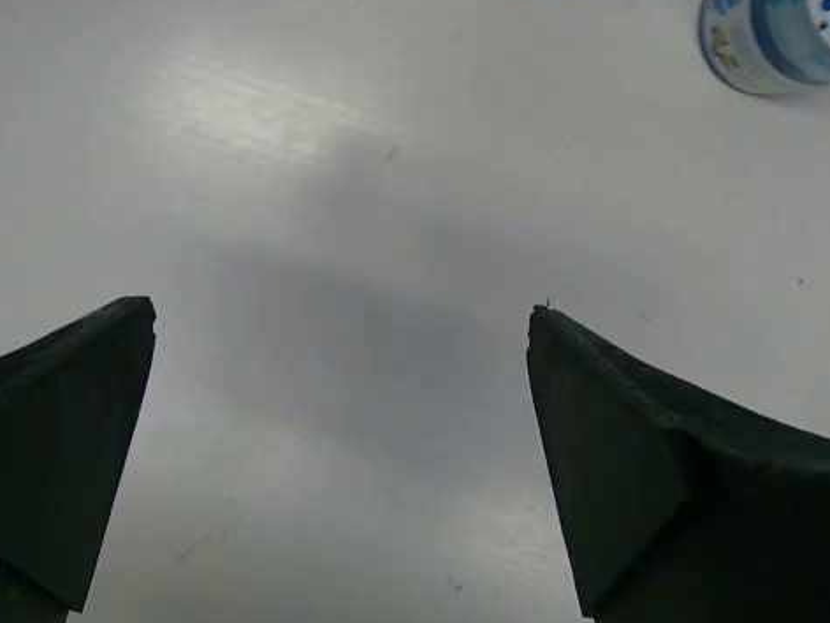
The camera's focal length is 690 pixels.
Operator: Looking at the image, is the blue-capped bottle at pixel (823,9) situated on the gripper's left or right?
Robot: right
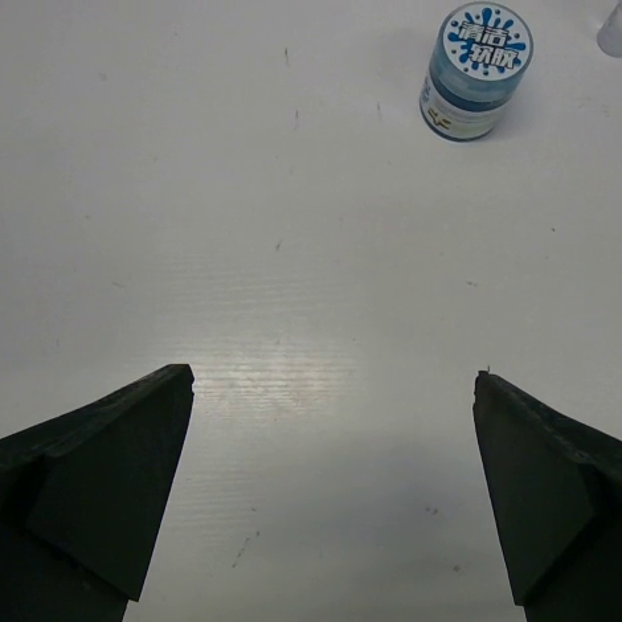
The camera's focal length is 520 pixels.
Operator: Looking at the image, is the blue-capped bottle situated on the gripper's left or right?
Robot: right
